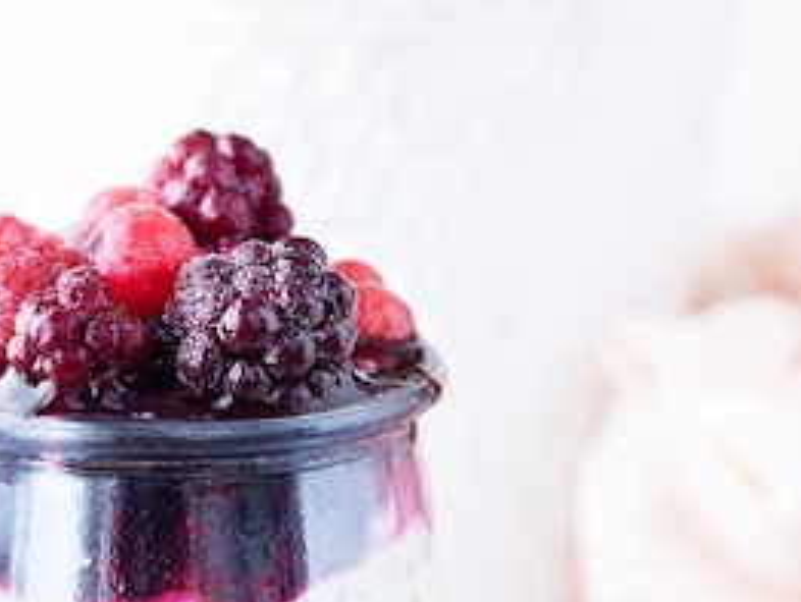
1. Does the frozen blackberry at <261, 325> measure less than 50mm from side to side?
yes
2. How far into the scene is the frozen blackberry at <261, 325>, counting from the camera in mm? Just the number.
442
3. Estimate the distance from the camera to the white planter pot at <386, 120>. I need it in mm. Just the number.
637
